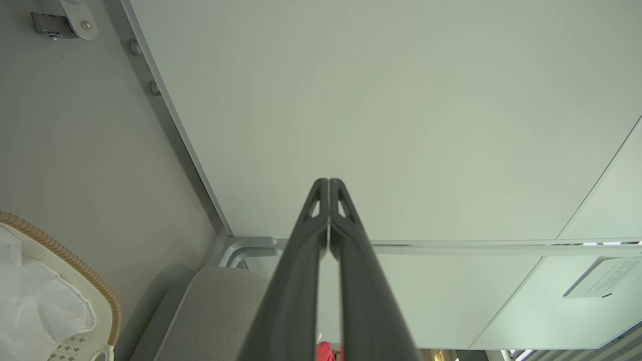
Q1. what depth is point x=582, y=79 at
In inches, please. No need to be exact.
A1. 19in

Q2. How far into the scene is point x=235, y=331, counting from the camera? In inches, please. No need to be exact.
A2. 20in

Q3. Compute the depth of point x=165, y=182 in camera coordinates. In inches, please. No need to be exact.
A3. 27in

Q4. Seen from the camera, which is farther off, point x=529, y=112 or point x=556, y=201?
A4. point x=556, y=201

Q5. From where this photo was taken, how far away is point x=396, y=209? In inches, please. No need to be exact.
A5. 29in

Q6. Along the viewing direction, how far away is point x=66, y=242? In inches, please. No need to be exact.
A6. 17in

